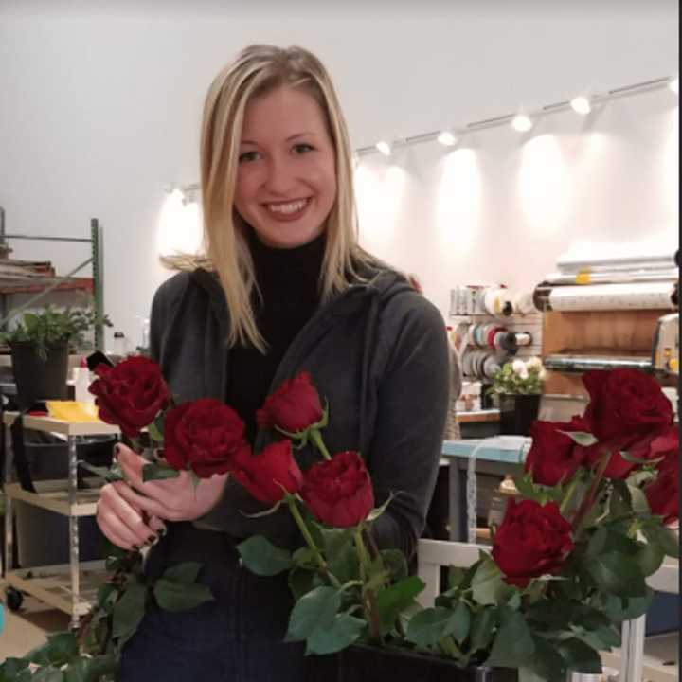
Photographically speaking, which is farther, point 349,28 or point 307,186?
point 349,28

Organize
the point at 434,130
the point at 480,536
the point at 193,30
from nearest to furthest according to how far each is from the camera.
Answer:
the point at 480,536 → the point at 434,130 → the point at 193,30

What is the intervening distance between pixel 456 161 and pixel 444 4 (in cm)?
600

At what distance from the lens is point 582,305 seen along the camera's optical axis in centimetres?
543

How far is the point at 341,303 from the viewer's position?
1.06 meters

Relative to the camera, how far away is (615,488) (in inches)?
28.0

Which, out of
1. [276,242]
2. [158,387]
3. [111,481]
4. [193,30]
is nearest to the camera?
[158,387]

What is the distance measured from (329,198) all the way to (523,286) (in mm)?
5165

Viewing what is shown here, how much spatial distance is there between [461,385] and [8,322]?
14.6 ft

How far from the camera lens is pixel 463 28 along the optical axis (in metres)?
6.46

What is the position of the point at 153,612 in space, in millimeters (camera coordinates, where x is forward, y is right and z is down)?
(1063, -188, 273)

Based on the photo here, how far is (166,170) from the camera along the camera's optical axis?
906 cm

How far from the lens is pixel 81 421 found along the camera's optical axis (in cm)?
412

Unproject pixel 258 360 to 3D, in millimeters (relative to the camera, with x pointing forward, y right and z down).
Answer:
(1109, -87, 20)

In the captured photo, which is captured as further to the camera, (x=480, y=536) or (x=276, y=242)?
(x=480, y=536)

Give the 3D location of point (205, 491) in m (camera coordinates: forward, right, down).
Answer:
(0.84, -0.11, 0.12)

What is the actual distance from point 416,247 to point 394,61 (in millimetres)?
1257

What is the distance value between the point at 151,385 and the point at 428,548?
19.9 inches

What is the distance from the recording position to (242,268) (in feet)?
3.70

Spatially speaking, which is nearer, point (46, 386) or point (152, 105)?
point (46, 386)

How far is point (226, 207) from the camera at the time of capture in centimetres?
104

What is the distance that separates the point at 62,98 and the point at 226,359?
928 centimetres

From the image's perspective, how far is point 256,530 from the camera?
925 millimetres
